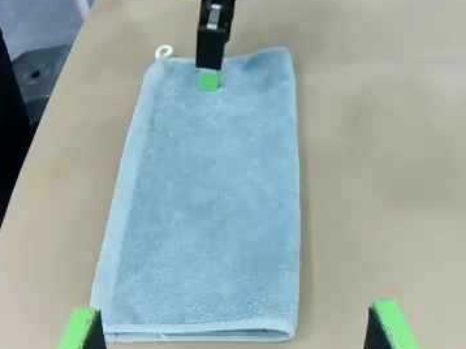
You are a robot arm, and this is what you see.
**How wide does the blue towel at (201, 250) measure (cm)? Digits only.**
17.9

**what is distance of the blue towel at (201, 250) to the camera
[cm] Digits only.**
40.9

